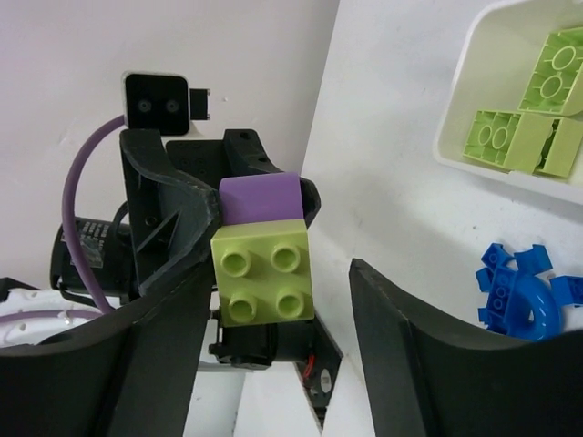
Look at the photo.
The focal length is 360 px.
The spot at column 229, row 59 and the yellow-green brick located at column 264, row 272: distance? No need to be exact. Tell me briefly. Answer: 0.65 meters
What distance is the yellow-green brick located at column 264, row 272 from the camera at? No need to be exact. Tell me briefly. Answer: Roughly 0.12 meters from the viewpoint.
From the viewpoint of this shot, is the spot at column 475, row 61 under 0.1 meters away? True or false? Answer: false
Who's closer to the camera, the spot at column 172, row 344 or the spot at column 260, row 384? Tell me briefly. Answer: Going with the spot at column 172, row 344.
